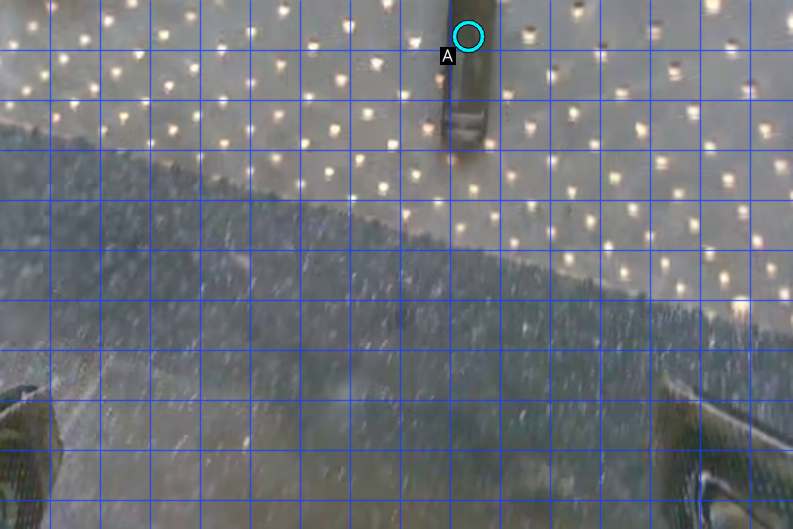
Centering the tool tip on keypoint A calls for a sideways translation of 1.4 inches right.
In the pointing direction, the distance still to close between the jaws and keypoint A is 5.7 inches.
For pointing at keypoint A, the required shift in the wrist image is up.
